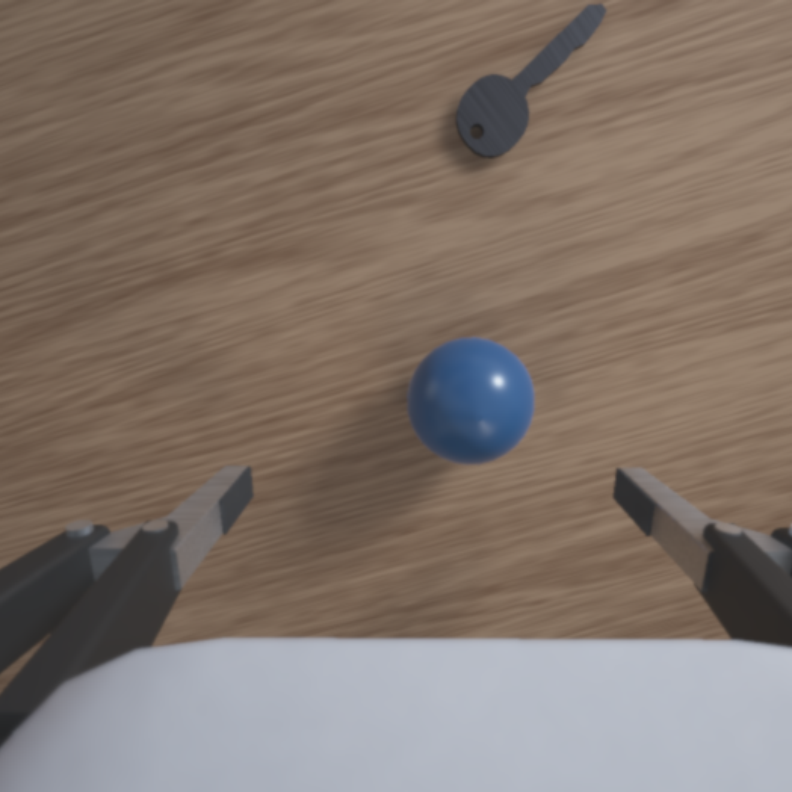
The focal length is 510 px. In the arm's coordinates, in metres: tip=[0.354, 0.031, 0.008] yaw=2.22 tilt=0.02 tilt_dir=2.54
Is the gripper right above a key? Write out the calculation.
Key: at (507, 95)
Going straight down, the gripper lands at: (428, 446)
Error right in the image ≈ 0.021 m
Error up in the image ≈ 0.103 m
Image right, in the arm's axes = (cos(yaw), sin(yaw)) = (cos(2.22), sin(2.22)) = (-0.605, 0.797)
Image up, in the arm's axes = (-sin(yaw), cos(yaw)) = (-0.797, -0.605)
Move = error right × image right + error up × image up = 0.021 × (-0.605, 0.797) + 0.103 × (-0.797, -0.605) = (-0.095, -0.046) m
Target = tip + move = (0.354, 0.031) + (-0.095, -0.046) = (0.259, -0.015) m
Length of the move = √((-0.095)² + (-0.046)²) = 0.106 m
Lined up (within 0.02 m)? 0.106 ≥ 0.02, so no
